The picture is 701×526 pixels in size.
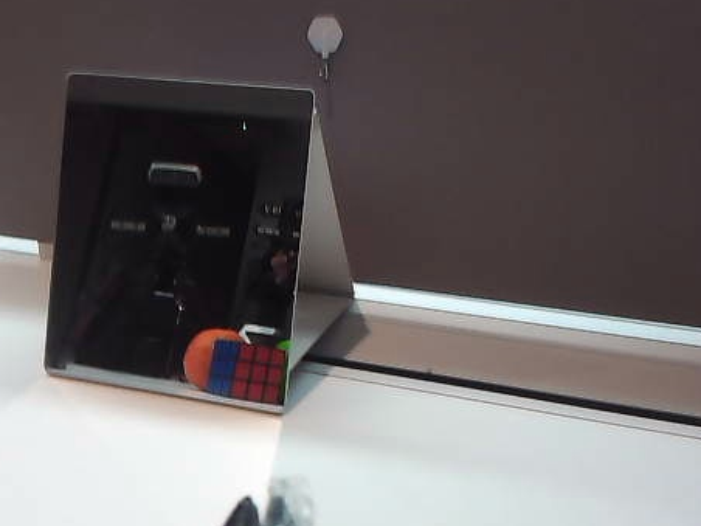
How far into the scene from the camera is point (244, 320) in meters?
0.52

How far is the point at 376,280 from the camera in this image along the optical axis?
2.252ft

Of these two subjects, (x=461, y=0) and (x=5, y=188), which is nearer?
(x=461, y=0)

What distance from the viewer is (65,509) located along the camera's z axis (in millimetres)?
411

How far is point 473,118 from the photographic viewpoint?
0.61 meters

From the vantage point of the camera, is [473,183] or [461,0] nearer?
[461,0]

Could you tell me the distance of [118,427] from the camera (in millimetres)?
487

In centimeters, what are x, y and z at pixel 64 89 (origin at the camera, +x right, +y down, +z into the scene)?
(-28.1, -17.1, 68.2)

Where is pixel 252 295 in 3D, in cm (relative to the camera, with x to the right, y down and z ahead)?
(-7.2, 2.4, 51.3)

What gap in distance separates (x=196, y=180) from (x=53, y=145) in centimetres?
27.7

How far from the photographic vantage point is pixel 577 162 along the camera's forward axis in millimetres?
600

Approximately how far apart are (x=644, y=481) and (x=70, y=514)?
35.1 cm

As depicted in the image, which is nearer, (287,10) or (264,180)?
(264,180)

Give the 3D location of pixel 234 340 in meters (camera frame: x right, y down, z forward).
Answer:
(-0.085, 0.057, 0.516)

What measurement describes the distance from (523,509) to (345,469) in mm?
110

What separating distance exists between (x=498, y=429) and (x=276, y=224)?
0.21 m

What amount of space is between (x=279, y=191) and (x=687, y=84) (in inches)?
13.08

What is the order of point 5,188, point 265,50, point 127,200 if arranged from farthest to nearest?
point 5,188
point 265,50
point 127,200

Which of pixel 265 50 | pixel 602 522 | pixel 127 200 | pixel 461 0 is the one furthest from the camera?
pixel 265 50

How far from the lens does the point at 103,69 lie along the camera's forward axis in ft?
2.18

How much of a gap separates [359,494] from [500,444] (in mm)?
112

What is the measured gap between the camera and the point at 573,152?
23.54 inches

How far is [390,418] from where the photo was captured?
51.5 cm
